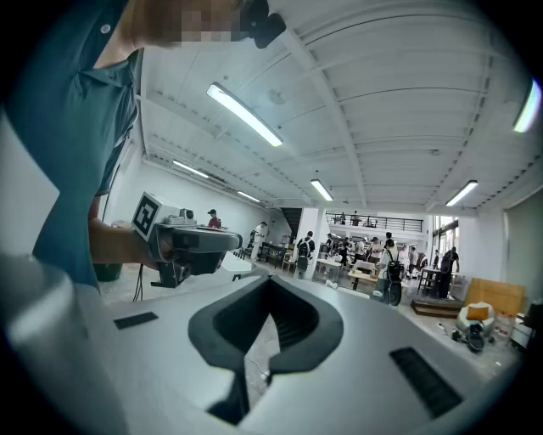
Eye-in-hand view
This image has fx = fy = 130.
Taking depth into account, what's the distance between the railed mezzanine at (383,223) and pixel (233,127) (m)?
My estimate is 7.30 meters.
Guess how far the railed mezzanine at (383,223) is from the lens. Answer in m.
5.22 meters from the camera.
If you measured from the camera, would pixel (249,162) or pixel (381,220) be closer?
It looks like pixel (249,162) is nearer.
distance from pixel (287,169) to pixel (338,279) (m)?
Somewhere around 3.79 meters.
Find the distance between pixel (314,104) and the camera. Answer in m.
Around 1.22 meters.
So how far is pixel (249,162) from pixel (381,220) (m)?
My estimate is 6.65 meters.
Find the distance between pixel (314,104) and pixel (162,142). Answer in m.
My estimate is 3.69 meters.
distance from camera to pixel (338,279) (m)?
I'd estimate 3.67 meters.
